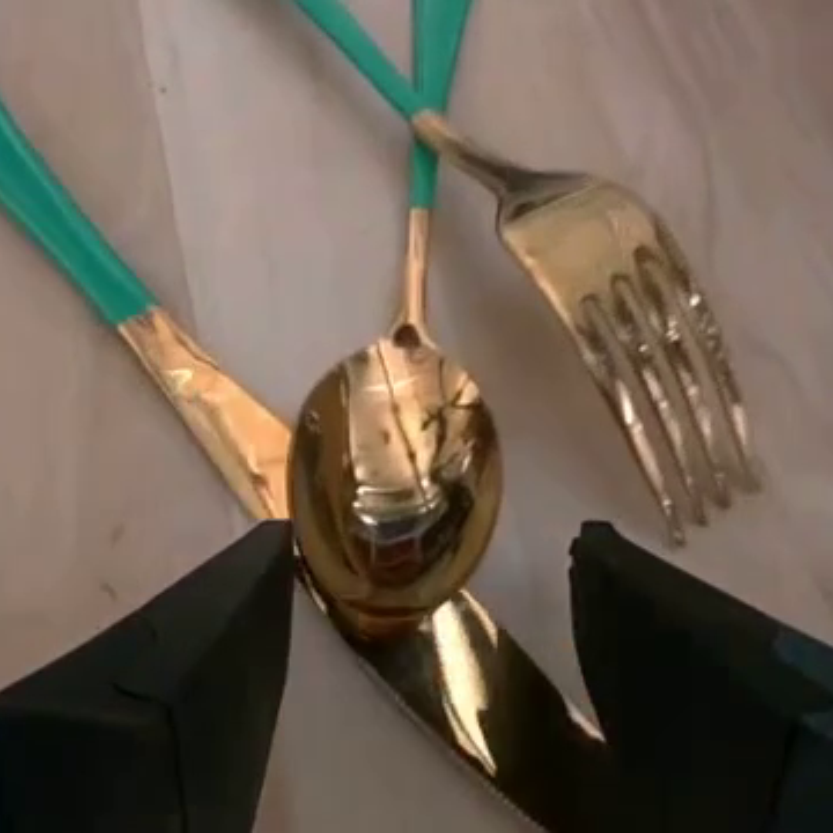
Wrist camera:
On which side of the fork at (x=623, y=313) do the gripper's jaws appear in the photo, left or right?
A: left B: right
A
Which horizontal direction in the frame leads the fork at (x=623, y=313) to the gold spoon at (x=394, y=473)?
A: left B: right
A
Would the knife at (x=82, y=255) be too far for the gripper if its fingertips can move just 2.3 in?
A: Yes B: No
A
